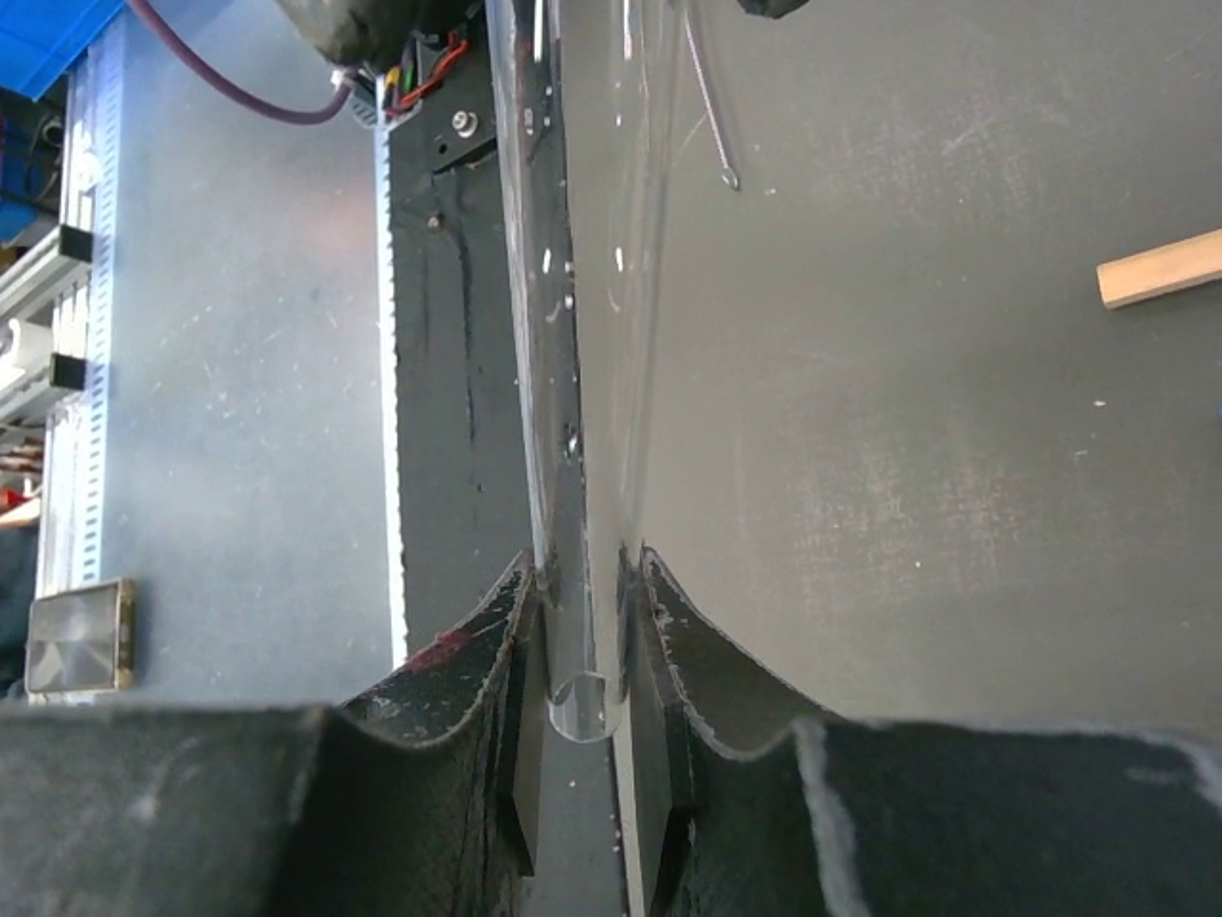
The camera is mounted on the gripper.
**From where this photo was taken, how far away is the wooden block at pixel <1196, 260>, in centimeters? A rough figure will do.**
21 cm

